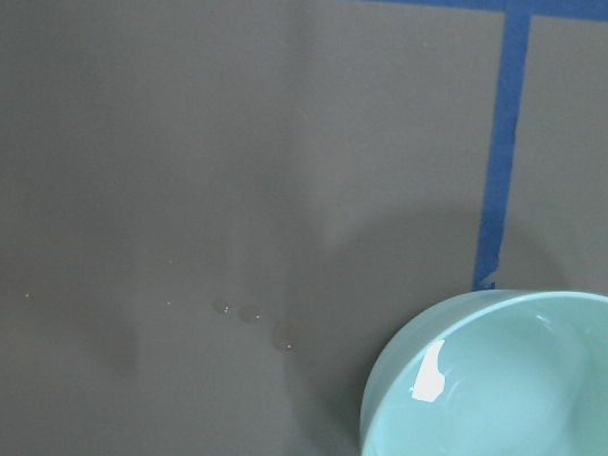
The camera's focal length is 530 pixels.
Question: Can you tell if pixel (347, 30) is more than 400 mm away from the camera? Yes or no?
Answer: No

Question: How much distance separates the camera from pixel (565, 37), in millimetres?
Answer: Approximately 201 mm

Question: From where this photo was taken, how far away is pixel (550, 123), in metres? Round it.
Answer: Approximately 0.21 m

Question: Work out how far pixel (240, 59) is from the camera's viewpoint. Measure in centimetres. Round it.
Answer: Approximately 19 cm

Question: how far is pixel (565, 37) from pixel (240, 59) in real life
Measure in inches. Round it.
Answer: Approximately 5 in

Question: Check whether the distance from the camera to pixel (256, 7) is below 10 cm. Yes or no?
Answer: No

